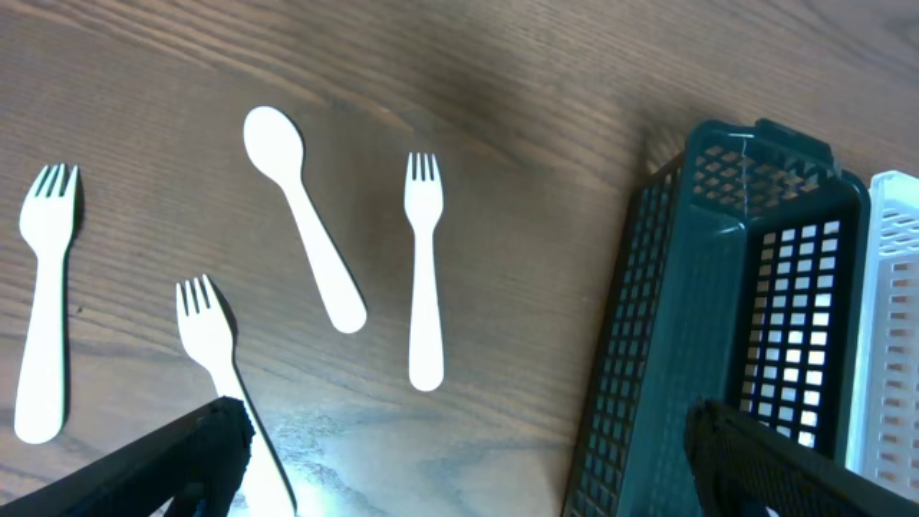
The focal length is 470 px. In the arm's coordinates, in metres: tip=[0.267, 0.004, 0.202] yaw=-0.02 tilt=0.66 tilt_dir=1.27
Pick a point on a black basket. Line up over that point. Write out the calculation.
Black basket: at (733, 323)
Where the gripper would land: (392, 367)
Error right in the image: about 0.251 m
Error up in the image: about 0.031 m
Image right, in the arm's axes = (cos(yaw), sin(yaw)) = (cos(-0.02), sin(-0.02)) = (1.000, -0.020)
Image up, in the arm's axes = (-sin(yaw), cos(yaw)) = (0.020, 1.000)
Move = error right * image right + error up * image up = 0.251 * (1.000, -0.020) + 0.031 * (0.020, 1.000) = (0.252, 0.026) m
Goal = tip + move = (0.267, 0.004) + (0.252, 0.026) = (0.519, 0.030) m
Length of the move = sqrt(0.252^2 + 0.026^2) = 0.253 m
Already lined up (within 0.02 m)? 0.253 >= 0.02, so no
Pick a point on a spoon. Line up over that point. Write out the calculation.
Spoon: at (269, 129)
Where the gripper would land: (392, 367)
Error right in the image: about -0.086 m
Error up in the image: about 0.153 m
Image right, in the arm's axes = (cos(yaw), sin(yaw)) = (cos(-0.02), sin(-0.02)) = (1.000, -0.020)
Image up, in the arm's axes = (-sin(yaw), cos(yaw)) = (0.020, 1.000)
Move = error right * image right + error up * image up = -0.086 * (1.000, -0.020) + 0.153 * (0.020, 1.000) = (-0.083, 0.155) m
Goal = tip + move = (0.267, 0.004) + (-0.083, 0.155) = (0.184, 0.159) m
Length of the move = sqrt((-0.083)^2 + 0.155^2) = 0.176 m
Already lined up (within 0.02 m)? 0.176 >= 0.02, so no
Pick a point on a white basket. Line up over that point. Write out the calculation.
White basket: at (882, 454)
Where the gripper would land: (392, 367)
Error right in the image: about 0.363 m
Error up in the image: about -0.064 m
Image right, in the arm's axes = (cos(yaw), sin(yaw)) = (cos(-0.02), sin(-0.02)) = (1.000, -0.020)
Image up, in the arm's axes = (-sin(yaw), cos(yaw)) = (0.020, 1.000)
Move = error right * image right + error up * image up = 0.363 * (1.000, -0.020) + (-0.064) * (0.020, 1.000) = (0.362, -0.071) m
Goal = tip + move = (0.267, 0.004) + (0.362, -0.071) = (0.629, -0.067) m
Length of the move = sqrt(0.362^2 + (-0.071)^2) = 0.369 m
Already lined up (within 0.02 m)? 0.369 >= 0.02, so no
